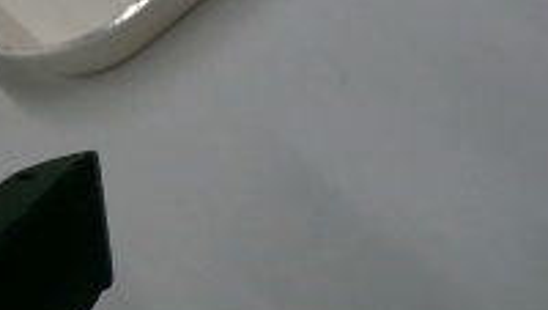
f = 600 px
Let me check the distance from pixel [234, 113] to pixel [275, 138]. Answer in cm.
1.4 centimetres

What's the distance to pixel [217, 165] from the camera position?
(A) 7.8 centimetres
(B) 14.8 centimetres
B

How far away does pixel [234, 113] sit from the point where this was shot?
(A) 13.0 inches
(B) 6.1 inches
B

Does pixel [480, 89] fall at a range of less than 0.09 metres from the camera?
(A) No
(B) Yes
A

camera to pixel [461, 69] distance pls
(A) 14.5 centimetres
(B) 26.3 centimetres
A

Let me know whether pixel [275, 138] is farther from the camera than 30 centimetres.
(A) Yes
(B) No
B

